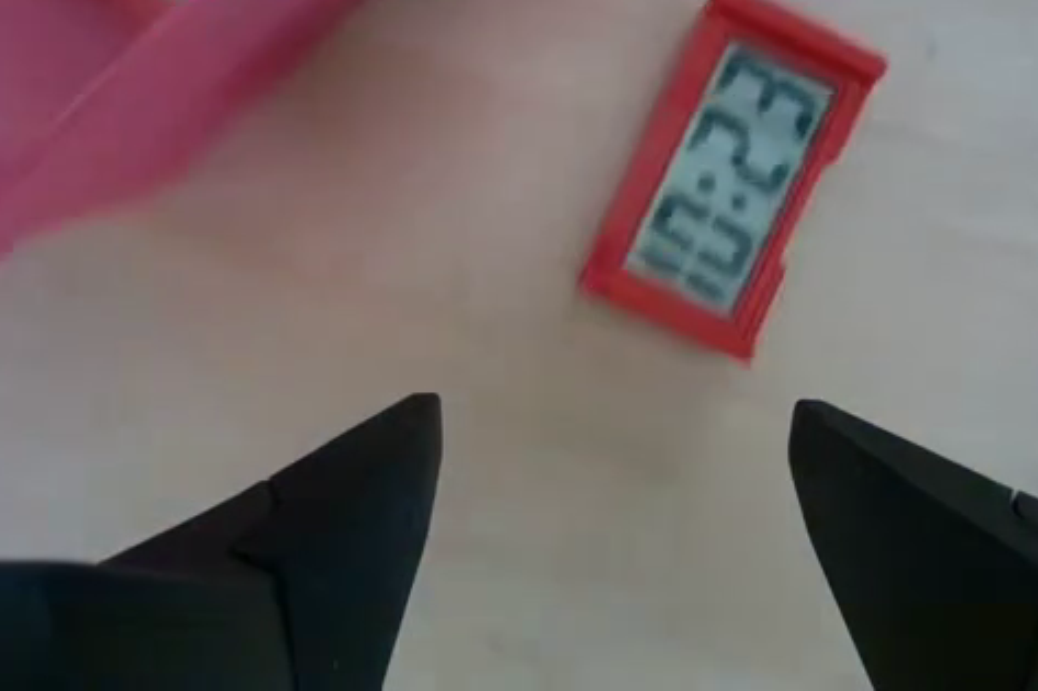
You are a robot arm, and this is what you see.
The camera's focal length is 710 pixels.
Operator: Check the length of the grey digit display at (756,119).
Robot: 4.8 cm.
Operator: would the grey digit display at (756,119) be more than 0.9 cm across
Yes or no?
Robot: Yes.
Operator: If I'm looking through this camera, how far away is the grey digit display at (756,119)?
Robot: 13.9 cm.
